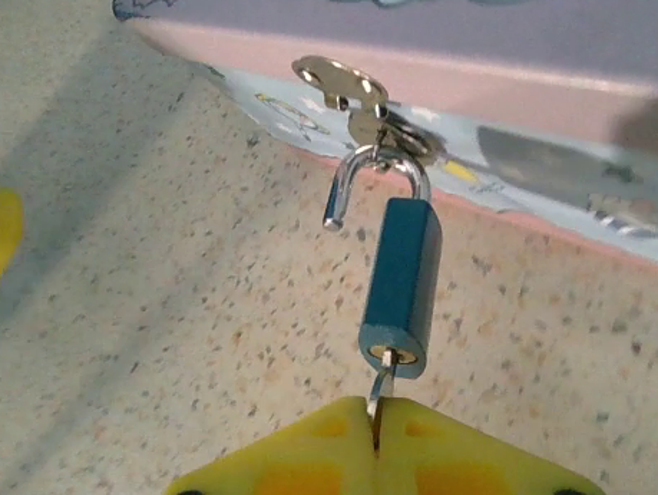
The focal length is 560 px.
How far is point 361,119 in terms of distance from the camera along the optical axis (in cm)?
11.4

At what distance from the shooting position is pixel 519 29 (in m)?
0.076

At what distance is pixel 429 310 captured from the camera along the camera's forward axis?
0.312 feet

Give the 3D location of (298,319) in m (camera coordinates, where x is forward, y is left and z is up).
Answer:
(0.172, 0.009, -0.022)

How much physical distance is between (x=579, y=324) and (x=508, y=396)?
0.023m

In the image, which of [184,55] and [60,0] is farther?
[60,0]

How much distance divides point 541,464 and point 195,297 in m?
0.152

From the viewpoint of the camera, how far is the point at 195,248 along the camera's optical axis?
0.697ft

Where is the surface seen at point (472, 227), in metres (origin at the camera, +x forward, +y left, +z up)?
(0.151, -0.039, 0.006)

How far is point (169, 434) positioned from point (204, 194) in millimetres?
89

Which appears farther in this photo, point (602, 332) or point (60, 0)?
point (60, 0)

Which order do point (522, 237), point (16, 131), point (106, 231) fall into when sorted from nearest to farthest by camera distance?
point (522, 237) < point (106, 231) < point (16, 131)

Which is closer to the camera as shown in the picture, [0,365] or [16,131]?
[0,365]

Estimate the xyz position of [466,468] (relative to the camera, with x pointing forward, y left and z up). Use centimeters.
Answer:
(7.2, -1.8, -2.8)

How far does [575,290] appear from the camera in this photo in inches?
5.08

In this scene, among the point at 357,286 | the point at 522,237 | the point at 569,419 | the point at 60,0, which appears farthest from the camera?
the point at 60,0

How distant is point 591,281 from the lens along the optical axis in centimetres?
12.8

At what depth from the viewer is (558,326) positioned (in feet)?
0.421

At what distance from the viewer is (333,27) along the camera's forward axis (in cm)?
9.8

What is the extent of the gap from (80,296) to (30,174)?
4.46 inches

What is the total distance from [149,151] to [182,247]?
64 mm

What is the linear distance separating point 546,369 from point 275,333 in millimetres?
82

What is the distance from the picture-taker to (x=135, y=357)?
207 mm
